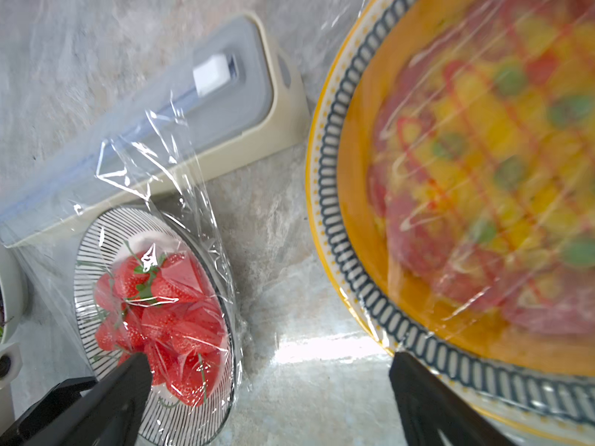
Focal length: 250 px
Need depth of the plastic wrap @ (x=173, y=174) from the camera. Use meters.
0.164m
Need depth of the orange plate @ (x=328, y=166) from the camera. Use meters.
0.107m
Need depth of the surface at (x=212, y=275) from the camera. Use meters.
0.177m
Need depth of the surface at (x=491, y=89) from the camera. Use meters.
0.121m
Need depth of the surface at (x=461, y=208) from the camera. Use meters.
0.131m
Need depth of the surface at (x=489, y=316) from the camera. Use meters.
0.131m
